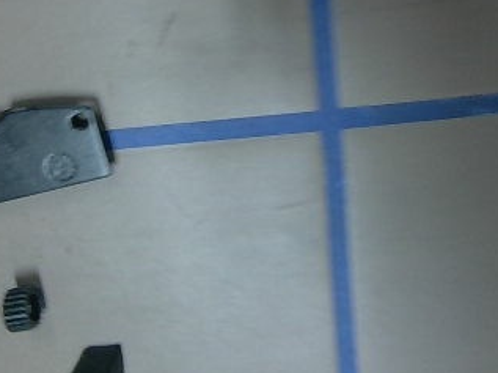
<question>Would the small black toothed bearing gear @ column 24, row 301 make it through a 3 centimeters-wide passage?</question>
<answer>Yes.</answer>
